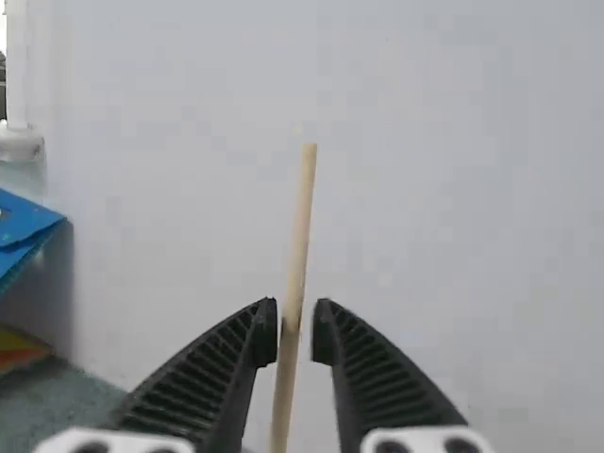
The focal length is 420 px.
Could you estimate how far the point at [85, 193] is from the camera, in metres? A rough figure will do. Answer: 0.47 metres
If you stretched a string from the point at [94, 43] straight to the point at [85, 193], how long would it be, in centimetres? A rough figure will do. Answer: 16 centimetres
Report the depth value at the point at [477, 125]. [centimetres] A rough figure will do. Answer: 30 centimetres
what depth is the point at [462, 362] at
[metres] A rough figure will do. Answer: 0.33 metres
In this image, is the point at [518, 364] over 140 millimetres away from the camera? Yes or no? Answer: yes
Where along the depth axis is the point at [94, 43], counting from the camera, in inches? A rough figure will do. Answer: 17 inches
